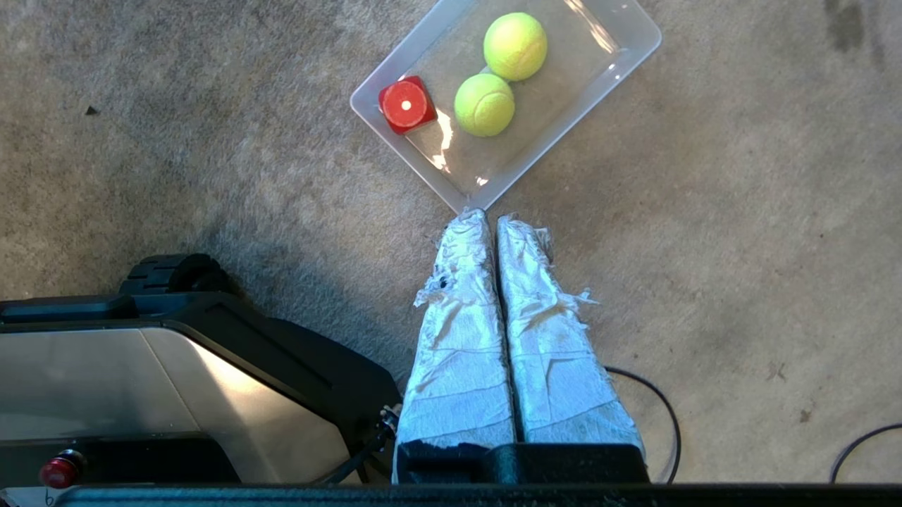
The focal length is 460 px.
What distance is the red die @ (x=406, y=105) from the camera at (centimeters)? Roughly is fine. Approximately 48 centimeters
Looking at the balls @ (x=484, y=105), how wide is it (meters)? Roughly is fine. Approximately 0.06 meters
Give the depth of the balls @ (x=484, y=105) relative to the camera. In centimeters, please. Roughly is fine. Approximately 46 centimeters
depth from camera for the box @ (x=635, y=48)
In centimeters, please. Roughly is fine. Approximately 48 centimeters
